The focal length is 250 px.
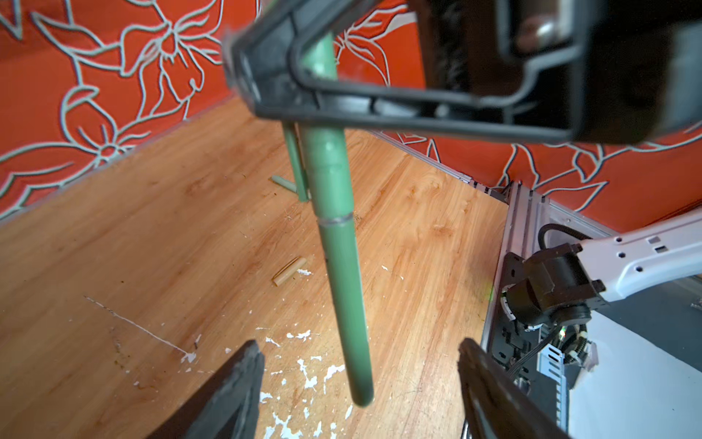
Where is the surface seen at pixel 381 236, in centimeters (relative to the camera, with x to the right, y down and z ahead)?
(5.1, 4.4, 46.8)

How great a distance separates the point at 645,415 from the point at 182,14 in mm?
1016

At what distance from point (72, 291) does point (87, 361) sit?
10.1 cm

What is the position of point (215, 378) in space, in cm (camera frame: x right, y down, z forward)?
(-4.1, 4.5, 7.2)

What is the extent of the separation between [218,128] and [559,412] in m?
0.78

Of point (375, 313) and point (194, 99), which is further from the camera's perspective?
point (194, 99)

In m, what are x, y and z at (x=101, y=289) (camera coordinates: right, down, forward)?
(-0.356, 0.101, 0.344)

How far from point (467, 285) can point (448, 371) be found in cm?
14.1

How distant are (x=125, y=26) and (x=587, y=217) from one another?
100.4 centimetres

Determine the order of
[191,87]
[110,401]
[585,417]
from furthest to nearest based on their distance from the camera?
[191,87], [585,417], [110,401]

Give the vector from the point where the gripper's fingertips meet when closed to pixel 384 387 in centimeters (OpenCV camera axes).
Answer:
(3.9, 17.1, 23.7)

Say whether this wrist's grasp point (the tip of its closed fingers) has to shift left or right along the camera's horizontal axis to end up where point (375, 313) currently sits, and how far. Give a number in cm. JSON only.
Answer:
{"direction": "right", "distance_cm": 3.2}

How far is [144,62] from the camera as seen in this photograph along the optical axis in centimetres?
46.9

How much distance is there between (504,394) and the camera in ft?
0.22

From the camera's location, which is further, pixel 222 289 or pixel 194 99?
pixel 194 99

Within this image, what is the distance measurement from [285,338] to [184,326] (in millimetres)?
137

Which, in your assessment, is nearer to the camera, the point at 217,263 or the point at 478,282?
the point at 217,263

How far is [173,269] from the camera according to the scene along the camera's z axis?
1.230ft

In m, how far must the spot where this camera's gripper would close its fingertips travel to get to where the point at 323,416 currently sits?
0.28

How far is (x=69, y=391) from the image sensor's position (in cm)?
28.2

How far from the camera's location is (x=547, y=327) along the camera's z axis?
16.18 inches

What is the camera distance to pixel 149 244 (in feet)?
1.28

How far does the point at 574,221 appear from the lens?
57.2 cm

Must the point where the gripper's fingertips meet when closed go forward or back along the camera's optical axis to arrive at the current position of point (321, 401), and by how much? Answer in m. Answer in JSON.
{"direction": "forward", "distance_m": 0.218}

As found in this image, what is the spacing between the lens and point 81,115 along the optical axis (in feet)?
1.38

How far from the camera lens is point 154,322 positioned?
0.33 metres

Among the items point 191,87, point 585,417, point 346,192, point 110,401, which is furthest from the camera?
point 191,87
